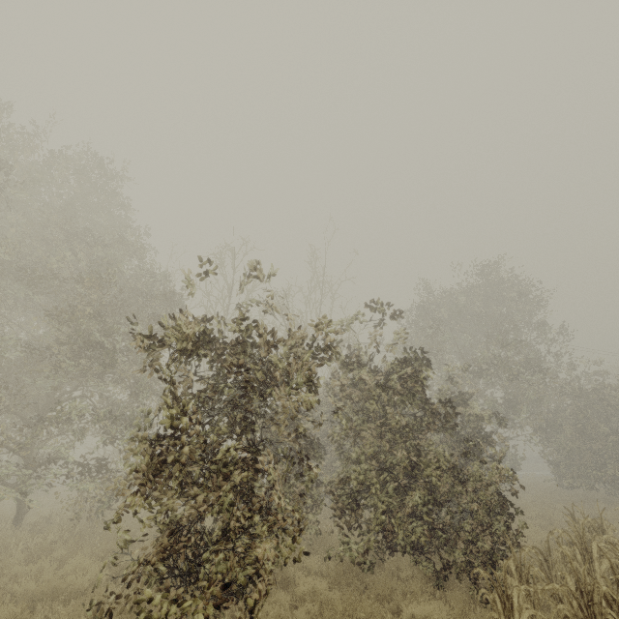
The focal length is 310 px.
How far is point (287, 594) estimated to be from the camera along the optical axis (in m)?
6.71

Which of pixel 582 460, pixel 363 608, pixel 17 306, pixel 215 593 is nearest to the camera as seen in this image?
pixel 215 593

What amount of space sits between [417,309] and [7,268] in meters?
19.6

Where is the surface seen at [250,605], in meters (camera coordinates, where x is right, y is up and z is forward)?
(-0.75, -3.78, 3.95)

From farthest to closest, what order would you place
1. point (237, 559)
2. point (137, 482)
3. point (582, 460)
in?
point (582, 460) → point (237, 559) → point (137, 482)

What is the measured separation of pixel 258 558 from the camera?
4082 mm

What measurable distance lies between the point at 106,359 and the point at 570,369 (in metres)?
22.2

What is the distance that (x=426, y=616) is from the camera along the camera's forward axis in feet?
17.6

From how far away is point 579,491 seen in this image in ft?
63.8

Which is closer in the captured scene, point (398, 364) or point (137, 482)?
point (137, 482)

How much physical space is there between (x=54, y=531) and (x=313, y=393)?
11.3 m

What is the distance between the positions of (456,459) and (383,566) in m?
3.73

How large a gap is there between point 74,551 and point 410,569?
8.56 m

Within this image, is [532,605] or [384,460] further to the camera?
[384,460]

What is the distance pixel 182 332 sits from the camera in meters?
4.11

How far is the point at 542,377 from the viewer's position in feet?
52.2

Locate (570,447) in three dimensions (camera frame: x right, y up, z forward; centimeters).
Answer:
(1432, -757, 1700)

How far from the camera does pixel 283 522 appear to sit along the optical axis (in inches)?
196

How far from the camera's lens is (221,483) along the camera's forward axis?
4.08m

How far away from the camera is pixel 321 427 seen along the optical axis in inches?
588

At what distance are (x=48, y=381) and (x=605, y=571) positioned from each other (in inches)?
677

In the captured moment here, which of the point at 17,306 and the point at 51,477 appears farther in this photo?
the point at 17,306

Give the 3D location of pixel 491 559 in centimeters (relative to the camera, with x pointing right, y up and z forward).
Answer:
(371, -509, 630)
